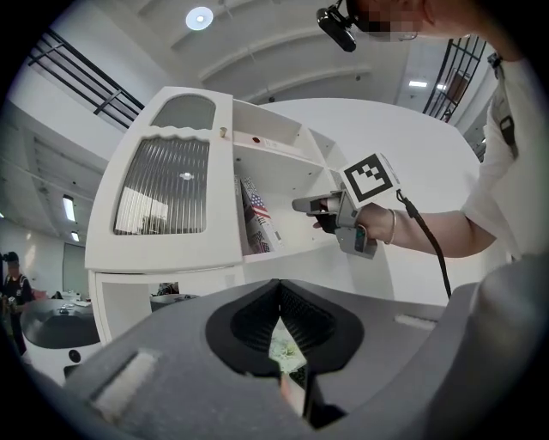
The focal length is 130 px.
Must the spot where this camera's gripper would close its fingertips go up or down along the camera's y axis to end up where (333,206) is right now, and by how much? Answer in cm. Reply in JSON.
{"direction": "up", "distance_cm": 7.3}

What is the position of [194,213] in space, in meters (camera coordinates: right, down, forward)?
(-0.153, -0.009, 0.220)

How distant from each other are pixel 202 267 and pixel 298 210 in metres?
0.205

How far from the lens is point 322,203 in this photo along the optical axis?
0.729 ft

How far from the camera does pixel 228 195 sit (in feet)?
0.848

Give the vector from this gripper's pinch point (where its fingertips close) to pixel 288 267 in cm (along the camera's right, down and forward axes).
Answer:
(6.2, 21.8, 57.2)

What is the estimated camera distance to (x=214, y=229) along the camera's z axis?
0.730ft

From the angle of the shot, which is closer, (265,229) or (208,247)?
(208,247)

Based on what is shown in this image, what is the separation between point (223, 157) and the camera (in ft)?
0.936

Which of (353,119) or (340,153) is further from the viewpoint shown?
(353,119)

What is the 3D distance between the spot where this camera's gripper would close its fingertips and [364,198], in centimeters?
14.7

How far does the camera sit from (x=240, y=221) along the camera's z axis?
33.5 cm

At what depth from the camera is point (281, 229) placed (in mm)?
601

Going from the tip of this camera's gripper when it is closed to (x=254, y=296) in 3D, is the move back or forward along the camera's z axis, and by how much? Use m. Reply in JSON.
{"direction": "back", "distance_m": 0.031}

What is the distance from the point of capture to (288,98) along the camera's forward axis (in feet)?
10.445

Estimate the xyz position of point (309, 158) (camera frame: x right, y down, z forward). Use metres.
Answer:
(0.136, -0.244, 0.494)

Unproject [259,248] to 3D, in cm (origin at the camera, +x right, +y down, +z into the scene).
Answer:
(-5.0, 9.4, 39.1)

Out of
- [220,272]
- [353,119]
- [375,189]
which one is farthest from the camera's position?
[353,119]

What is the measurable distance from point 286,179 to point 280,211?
0.161m

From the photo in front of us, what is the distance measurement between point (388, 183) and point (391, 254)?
67.0cm

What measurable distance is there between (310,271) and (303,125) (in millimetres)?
830

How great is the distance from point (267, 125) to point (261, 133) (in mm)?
58

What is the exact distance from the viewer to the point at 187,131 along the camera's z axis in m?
0.263

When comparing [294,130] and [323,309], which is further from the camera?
[294,130]

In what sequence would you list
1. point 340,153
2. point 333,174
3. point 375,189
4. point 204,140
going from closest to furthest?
point 375,189
point 204,140
point 333,174
point 340,153

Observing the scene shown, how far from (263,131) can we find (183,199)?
1.968ft

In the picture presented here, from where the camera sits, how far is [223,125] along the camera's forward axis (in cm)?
32.6
